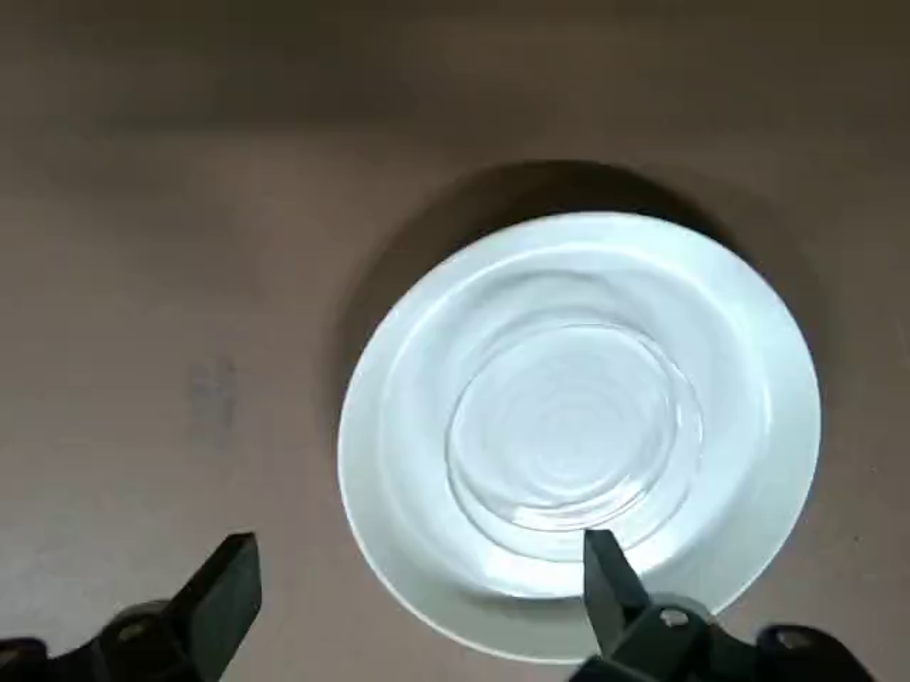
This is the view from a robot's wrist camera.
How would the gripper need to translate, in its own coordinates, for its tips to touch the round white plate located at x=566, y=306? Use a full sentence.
Head 5.0 centimeters to the right, 6.2 centimeters up and 6.4 centimeters forward.

